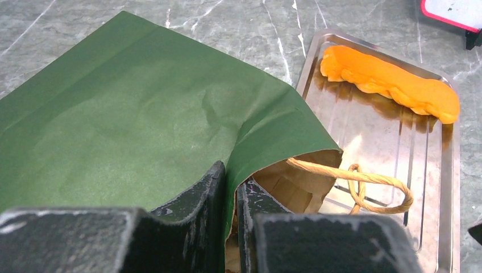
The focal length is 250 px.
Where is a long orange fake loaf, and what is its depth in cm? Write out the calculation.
Location: (422, 94)
Edge pixels: (322, 58), (459, 108)
Apparent size = √((459 - 322)² + (108 - 58)²) = 146 px
Real size ≈ 21.7 cm
Distance = focal length · real size / apparent size = 250 · 21.7 / 146 = 37.2 cm
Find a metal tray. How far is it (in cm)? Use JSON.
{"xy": [399, 142], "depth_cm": 36.3}
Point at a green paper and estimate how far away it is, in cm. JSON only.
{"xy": [146, 106], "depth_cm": 27.0}
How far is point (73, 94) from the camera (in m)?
0.267
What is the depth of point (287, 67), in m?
0.389
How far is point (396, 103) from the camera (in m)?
0.389
